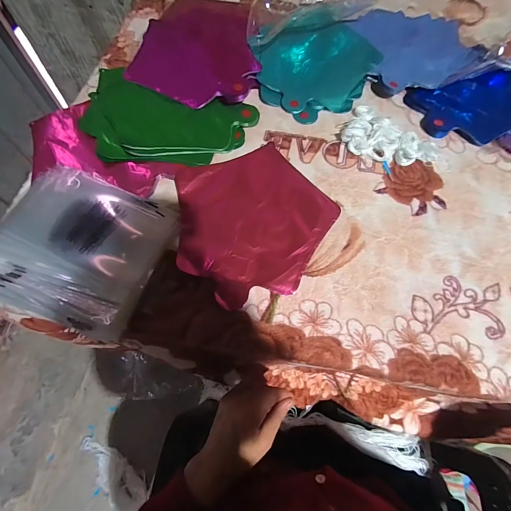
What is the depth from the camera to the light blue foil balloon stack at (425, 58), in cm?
57.4
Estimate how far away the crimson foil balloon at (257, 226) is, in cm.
40.9
